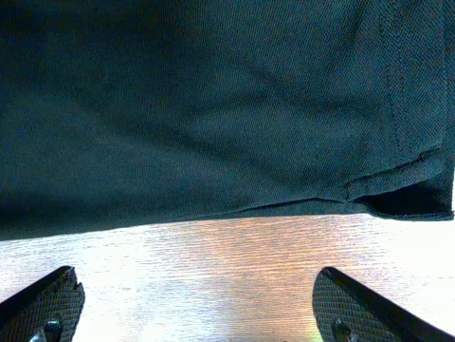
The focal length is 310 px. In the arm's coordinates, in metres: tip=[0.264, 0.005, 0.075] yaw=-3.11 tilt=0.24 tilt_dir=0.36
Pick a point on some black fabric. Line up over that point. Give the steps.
Black fabric: at (107, 114)
Going straight down, the gripper lands at: (232, 161)
Error right in the image ≈ -0.071 m
Error up in the image ≈ 0.020 m
Image right, in the arm's axes = (cos(yaw), sin(yaw)) = (cos(-3.11), sin(-3.11)) = (-1.000, -0.032)
Image up, in the arm's axes = (-sin(yaw), cos(yaw)) = (0.032, -1.000)
Move = error right × image right + error up × image up = -0.071 × (-1.000, -0.032) + 0.020 × (0.032, -1.000) = (0.072, -0.018) m
Goal = tip + move = (0.264, 0.005) + (0.072, -0.018) = (0.336, -0.013) m
Length of the move = √(0.072² + (-0.018)²) = 0.074 m
Lined up before moving (within 0.02 m)? 0.074 ≥ 0.02, so no
